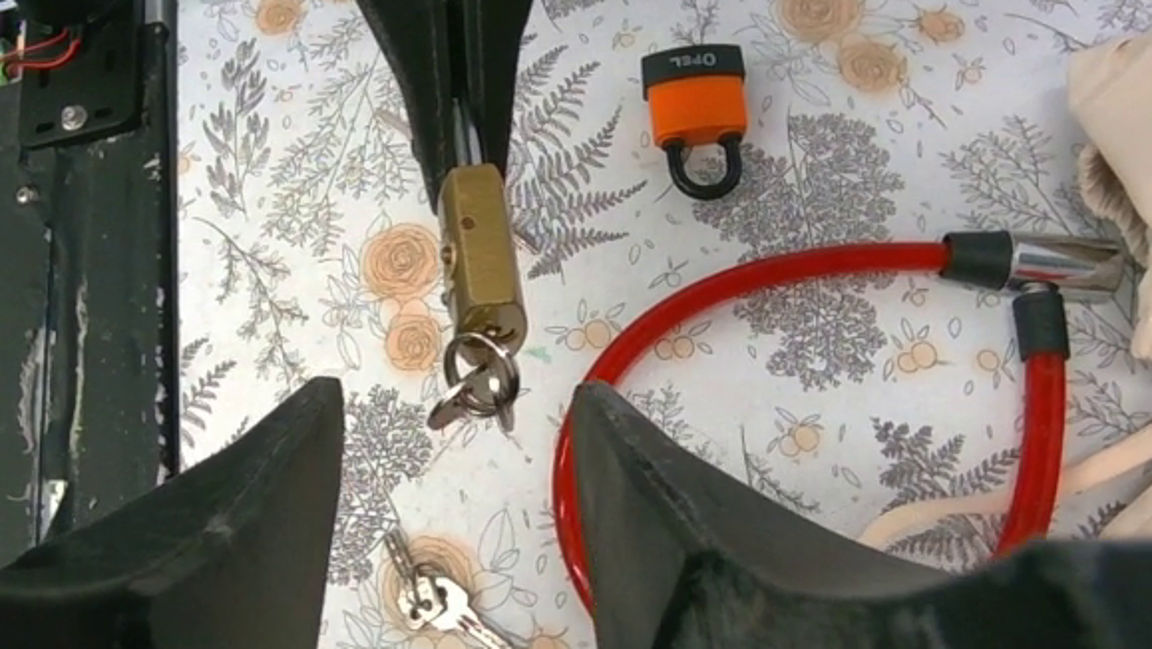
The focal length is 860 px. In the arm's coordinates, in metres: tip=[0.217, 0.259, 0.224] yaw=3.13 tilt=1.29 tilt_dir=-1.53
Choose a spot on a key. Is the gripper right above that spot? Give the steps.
Key: at (456, 618)
Going straight down, the gripper lands at: (457, 400)
Error right in the picture ≈ -0.043 m
Error up in the picture ≈ -0.024 m
Picture right, in the arm's axes = (cos(yaw), sin(yaw)) = (cos(3.13), sin(3.13)) = (-1.000, 0.012)
Picture up, in the arm's axes = (-sin(yaw), cos(yaw)) = (-0.012, -1.000)
Move = error right × picture right + error up × picture up = -0.043 × (-1.000, 0.012) + (-0.024) × (-0.012, -1.000) = (0.043, 0.023) m
Goal = tip + move = (0.217, 0.259) + (0.043, 0.023) = (0.260, 0.282) m
Distance to move = √(0.043² + 0.023²) = 0.049 m
Lined up (within 0.02 m)? 0.049 ≥ 0.02, so no
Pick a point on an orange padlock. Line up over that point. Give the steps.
Orange padlock: at (697, 74)
Going straight down, the gripper lands at: (457, 400)
Error right in the picture ≈ 0.075 m
Error up in the picture ≈ 0.204 m
Picture right, in the arm's axes = (cos(yaw), sin(yaw)) = (cos(3.13), sin(3.13)) = (-1.000, 0.012)
Picture up, in the arm's axes = (-sin(yaw), cos(yaw)) = (-0.012, -1.000)
Move = error right × picture right + error up × picture up = 0.075 × (-1.000, 0.012) + 0.204 × (-0.012, -1.000) = (-0.077, -0.203) m
Goal = tip + move = (0.217, 0.259) + (-0.077, -0.203) = (0.140, 0.056) m
Distance to move = √((-0.077)² + (-0.203)²) = 0.217 m
Lined up to begin with (within 0.02 m)? 0.217 ≥ 0.02, so no
